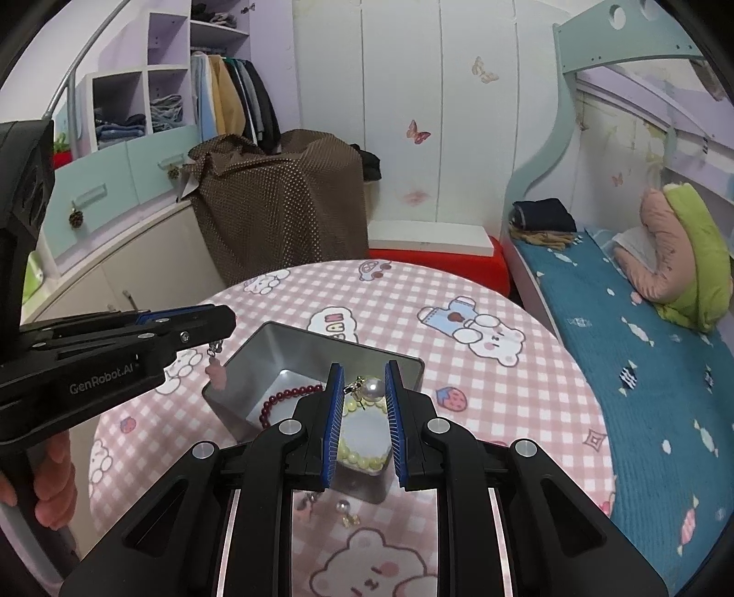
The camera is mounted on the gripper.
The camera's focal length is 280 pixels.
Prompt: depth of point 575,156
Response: 105.0 cm

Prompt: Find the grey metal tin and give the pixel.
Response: 257,368

